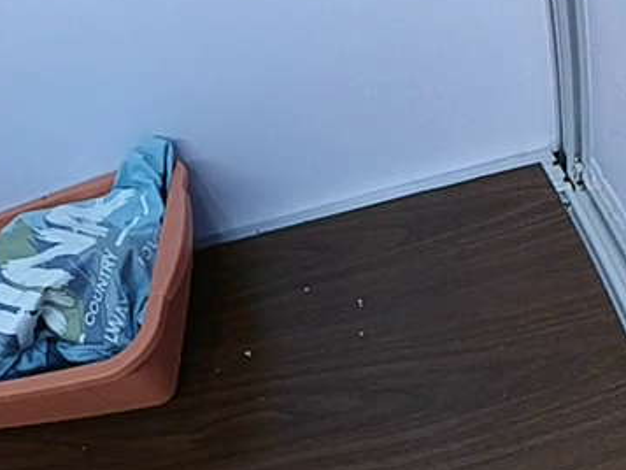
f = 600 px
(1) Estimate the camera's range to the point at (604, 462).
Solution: Measured from the camera, the point at (604, 462) is 37.0 centimetres away.
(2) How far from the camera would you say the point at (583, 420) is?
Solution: From the lens, the point at (583, 420) is about 39.8 centimetres away.
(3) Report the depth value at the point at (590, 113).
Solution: The point at (590, 113) lies at roughly 55.8 centimetres from the camera.
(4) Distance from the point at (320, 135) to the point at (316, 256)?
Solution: The real-world distance between the point at (316, 256) and the point at (320, 135) is approximately 12.6 centimetres.
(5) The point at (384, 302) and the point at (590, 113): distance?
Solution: The 3D distance between the point at (384, 302) and the point at (590, 113) comes to 28.8 centimetres.
